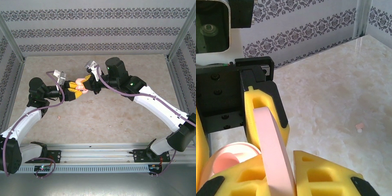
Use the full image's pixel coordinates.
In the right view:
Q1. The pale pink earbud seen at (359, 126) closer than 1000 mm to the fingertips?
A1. yes

